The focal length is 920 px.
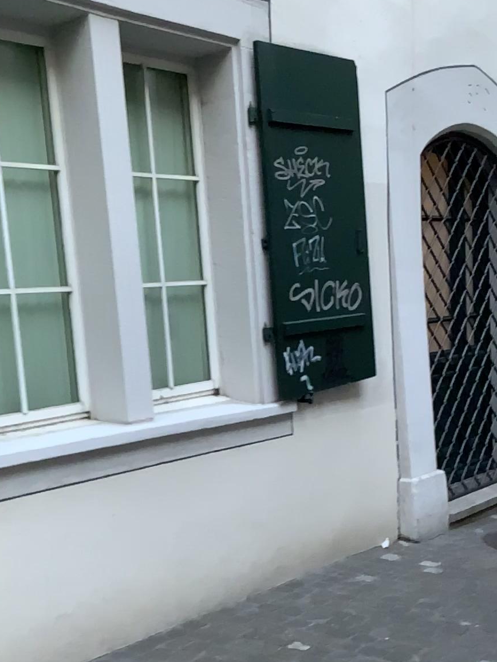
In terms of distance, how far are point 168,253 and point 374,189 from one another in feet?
4.24

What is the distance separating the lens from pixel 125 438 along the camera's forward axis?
3.77m

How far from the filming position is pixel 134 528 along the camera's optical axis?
12.4ft

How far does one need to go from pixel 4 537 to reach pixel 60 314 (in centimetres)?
106

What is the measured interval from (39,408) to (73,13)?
63.5 inches

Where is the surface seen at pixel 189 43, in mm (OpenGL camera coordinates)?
(-270, 1317, -4324)

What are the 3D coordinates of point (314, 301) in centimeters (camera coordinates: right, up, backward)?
(33, 15, -465)

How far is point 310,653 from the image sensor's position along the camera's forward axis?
3.51 m

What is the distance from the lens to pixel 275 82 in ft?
14.8

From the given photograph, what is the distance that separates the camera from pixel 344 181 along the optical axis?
4807 mm

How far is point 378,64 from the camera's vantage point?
5082mm

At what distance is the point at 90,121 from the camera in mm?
3810

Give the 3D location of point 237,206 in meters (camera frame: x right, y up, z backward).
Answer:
(-0.05, 0.59, -4.40)

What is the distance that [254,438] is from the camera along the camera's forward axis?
4356 millimetres

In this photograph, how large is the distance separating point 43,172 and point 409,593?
251 centimetres

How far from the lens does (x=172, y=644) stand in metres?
3.65
